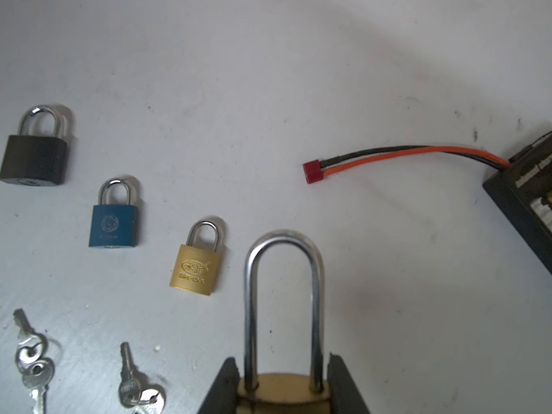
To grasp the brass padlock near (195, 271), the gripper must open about 2.5 cm.
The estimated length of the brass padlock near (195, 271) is 4.3 cm.
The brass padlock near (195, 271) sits 15.9 cm from the camera.
